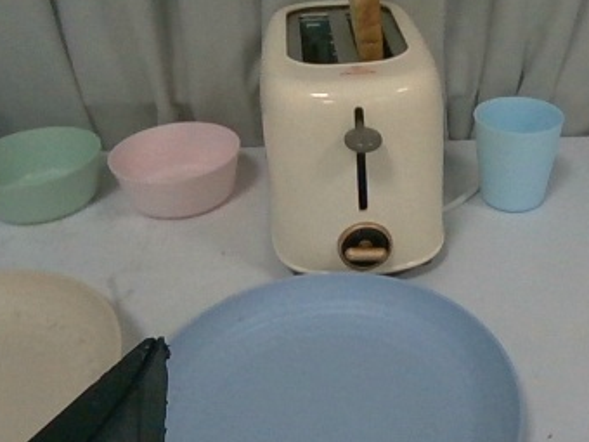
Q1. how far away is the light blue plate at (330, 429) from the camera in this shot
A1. 41.5 cm

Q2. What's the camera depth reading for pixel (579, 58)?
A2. 64.3 cm

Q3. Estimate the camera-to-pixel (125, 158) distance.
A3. 67.1 cm

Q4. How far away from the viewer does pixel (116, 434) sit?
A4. 8.6 cm

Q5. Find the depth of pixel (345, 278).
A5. 50.2 cm

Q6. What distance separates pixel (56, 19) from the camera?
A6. 65.9 cm

